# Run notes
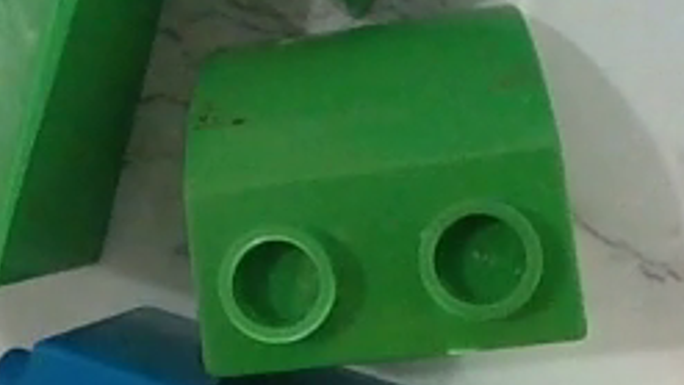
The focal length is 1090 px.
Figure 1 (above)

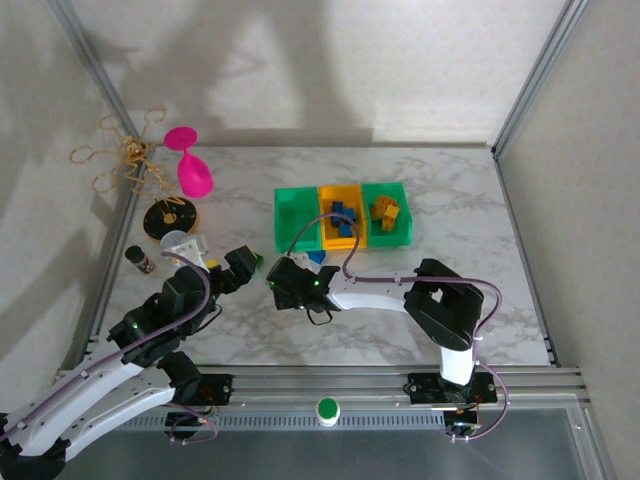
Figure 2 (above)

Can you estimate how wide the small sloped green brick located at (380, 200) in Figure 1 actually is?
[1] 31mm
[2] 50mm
[1]
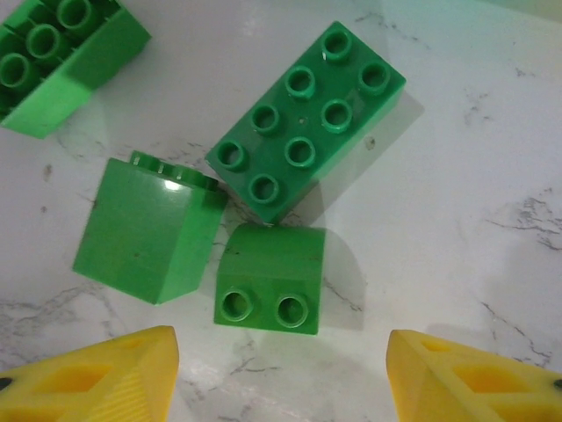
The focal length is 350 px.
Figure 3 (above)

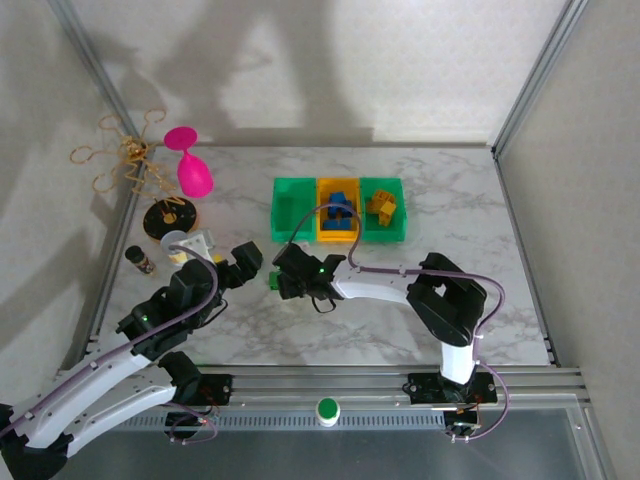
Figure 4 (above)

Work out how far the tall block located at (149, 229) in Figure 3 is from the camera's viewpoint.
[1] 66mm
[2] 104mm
[2]
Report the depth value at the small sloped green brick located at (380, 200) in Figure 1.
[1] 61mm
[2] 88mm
[2]
